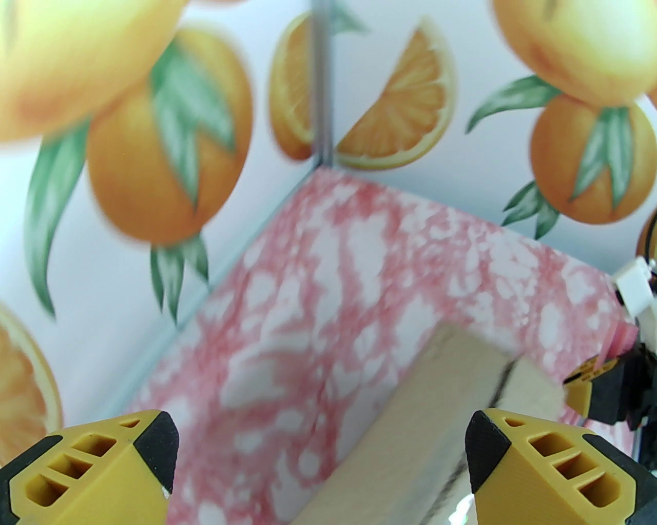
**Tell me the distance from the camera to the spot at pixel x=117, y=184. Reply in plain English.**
From the viewpoint of this photo, the spot at pixel x=117, y=184 is 0.297 metres away.

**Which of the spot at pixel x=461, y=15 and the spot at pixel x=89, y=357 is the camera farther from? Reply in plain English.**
Of the spot at pixel x=461, y=15 and the spot at pixel x=89, y=357, the one with the larger depth is the spot at pixel x=461, y=15.

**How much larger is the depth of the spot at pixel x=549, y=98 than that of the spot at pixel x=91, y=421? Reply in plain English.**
The extra depth of the spot at pixel x=549, y=98 over the spot at pixel x=91, y=421 is 0.057 metres.

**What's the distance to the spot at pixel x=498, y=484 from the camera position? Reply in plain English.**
In this image, the depth of the spot at pixel x=498, y=484 is roughly 0.067 metres.

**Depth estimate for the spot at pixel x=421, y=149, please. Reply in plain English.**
In this image, the depth of the spot at pixel x=421, y=149 is roughly 0.593 metres.

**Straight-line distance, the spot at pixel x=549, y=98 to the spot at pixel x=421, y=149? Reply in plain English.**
Going straight from the spot at pixel x=549, y=98 to the spot at pixel x=421, y=149 covers 0.267 metres.

